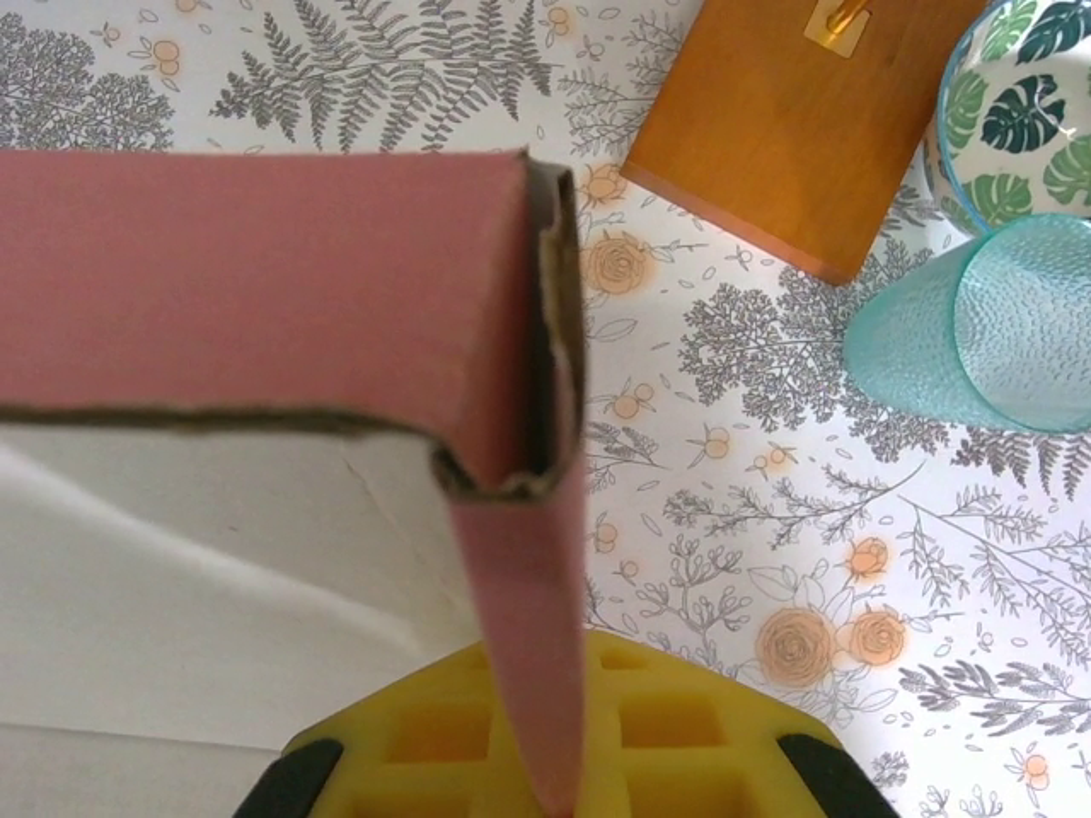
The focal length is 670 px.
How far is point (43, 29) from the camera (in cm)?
30.1
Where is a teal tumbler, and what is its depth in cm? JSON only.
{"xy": [989, 324], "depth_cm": 29.8}
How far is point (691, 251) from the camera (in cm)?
31.9
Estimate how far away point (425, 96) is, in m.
0.31
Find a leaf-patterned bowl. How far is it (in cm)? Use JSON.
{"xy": [1015, 103], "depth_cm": 31.7}
